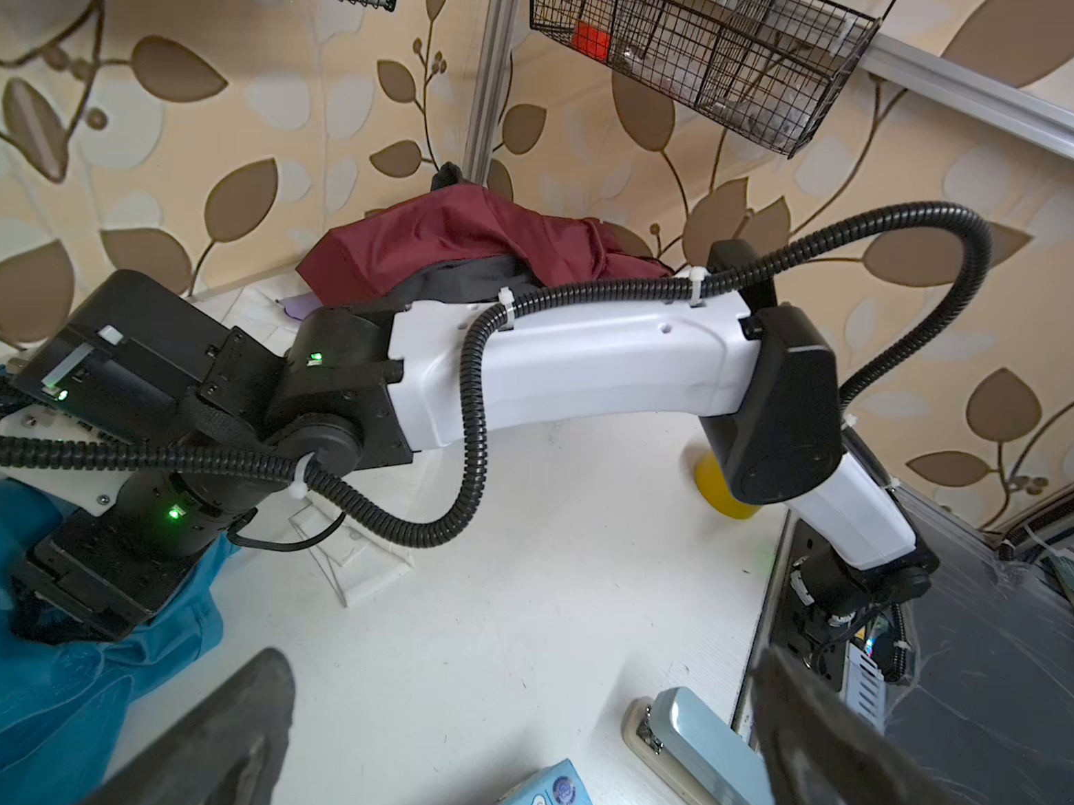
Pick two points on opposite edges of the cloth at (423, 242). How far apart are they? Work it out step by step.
Actual size: about 41.7 cm
Edges: (307, 253), (604, 226)
Size in the image = sqrt((604 - 307)^2 + (253 - 226)^2) = 298 px
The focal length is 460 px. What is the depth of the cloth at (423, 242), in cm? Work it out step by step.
Distance = focal length * actual size / size in the image = 460 * 41.7 / 298 = 64.4 cm
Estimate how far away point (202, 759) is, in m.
0.07
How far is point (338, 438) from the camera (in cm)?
19.7
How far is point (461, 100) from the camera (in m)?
0.77
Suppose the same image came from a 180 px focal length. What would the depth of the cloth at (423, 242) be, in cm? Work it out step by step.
Distance = focal length * actual size / size in the image = 180 * 41.7 / 298 = 25.2 cm
